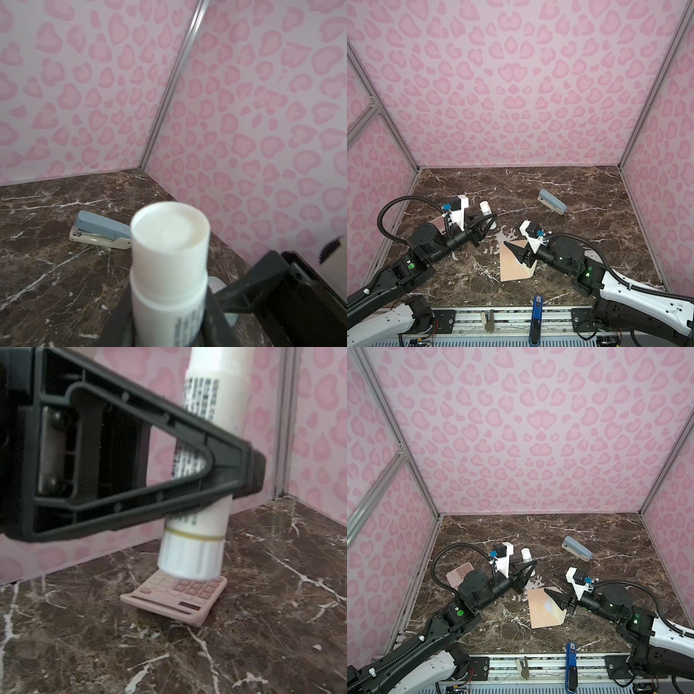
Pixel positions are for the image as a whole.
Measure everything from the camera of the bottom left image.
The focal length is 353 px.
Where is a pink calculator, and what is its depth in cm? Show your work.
Position in the image: (177, 596)
Opposite edges: (126, 593), (216, 602)
Size in the image = sqrt((216 - 126)^2 + (602 - 593)^2) = 90 px
Actual size: about 13.4 cm
Distance from the camera = focal length * actual size / size in the image = 353 * 13.4 / 90 = 52.6 cm
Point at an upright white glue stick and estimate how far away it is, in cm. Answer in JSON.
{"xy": [218, 373], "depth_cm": 12.4}
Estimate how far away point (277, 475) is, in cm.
92.5
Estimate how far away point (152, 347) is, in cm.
67.2
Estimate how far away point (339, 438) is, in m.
0.77
